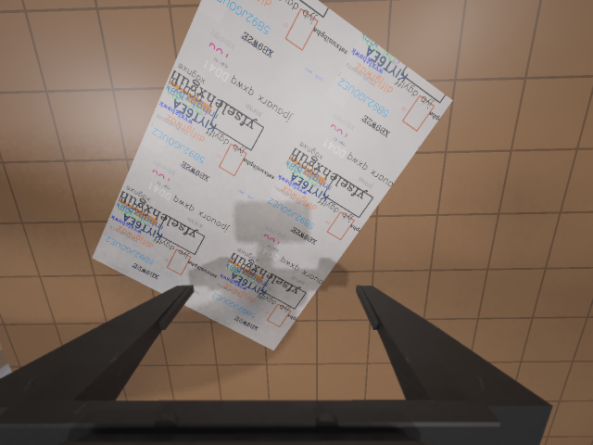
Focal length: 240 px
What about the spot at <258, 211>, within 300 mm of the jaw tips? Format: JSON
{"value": true}
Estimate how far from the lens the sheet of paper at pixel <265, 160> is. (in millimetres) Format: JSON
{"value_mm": 218}
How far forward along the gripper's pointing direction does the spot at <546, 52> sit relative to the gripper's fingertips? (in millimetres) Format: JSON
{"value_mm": 108}
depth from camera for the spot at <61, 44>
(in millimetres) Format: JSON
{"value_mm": 197}
